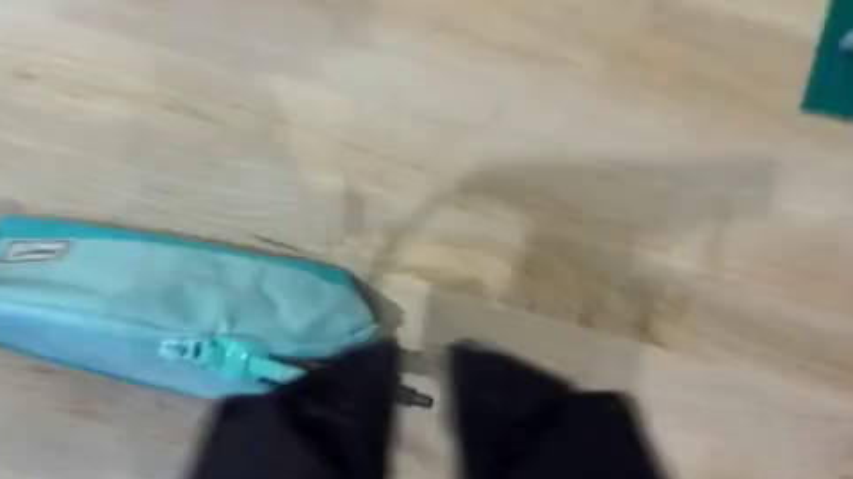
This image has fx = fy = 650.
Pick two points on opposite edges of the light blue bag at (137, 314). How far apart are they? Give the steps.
True size ≈ 7.9 cm
Edges: (126, 380), (151, 234)
Apparent size = √((151 - 126)² + (380 - 234)²) = 148 px
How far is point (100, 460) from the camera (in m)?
0.40
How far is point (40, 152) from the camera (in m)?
0.39
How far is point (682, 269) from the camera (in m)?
0.37
